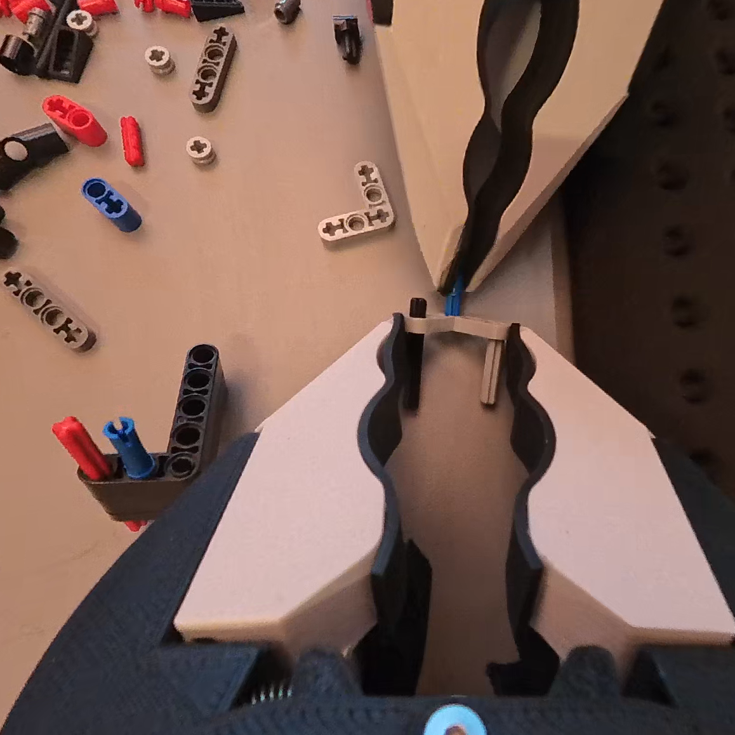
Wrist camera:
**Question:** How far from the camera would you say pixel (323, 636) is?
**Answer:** 6.7 centimetres

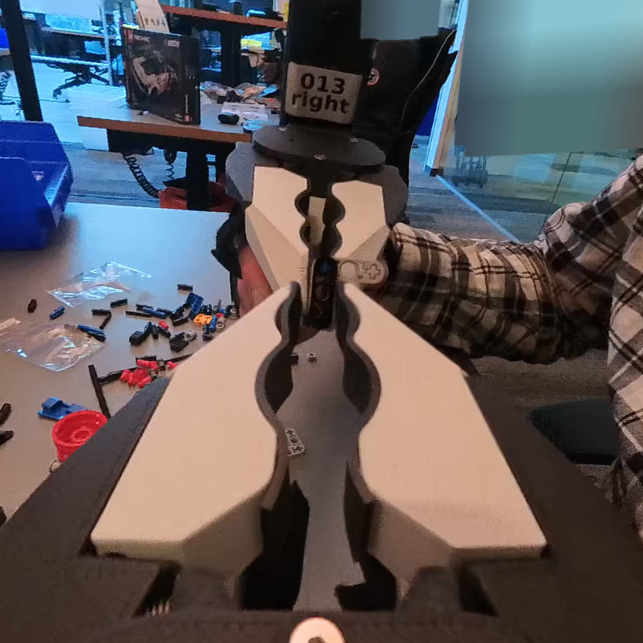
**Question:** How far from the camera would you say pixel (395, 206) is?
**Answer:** 21.1 centimetres

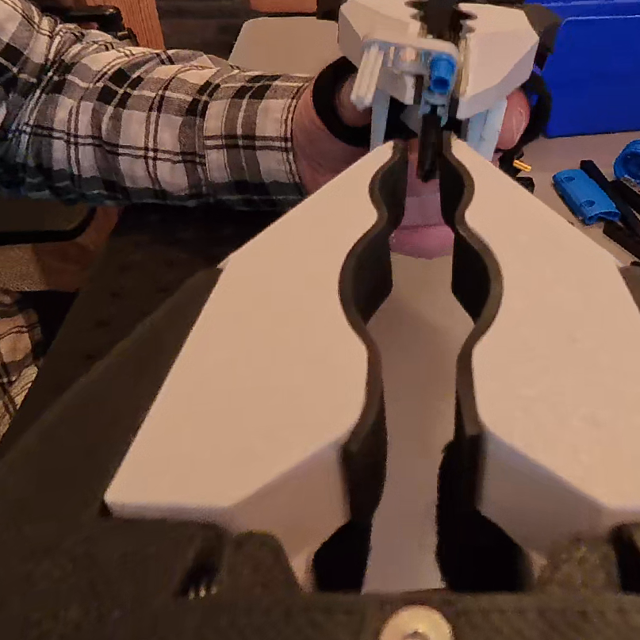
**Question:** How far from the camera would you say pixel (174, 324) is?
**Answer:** 9.0 centimetres

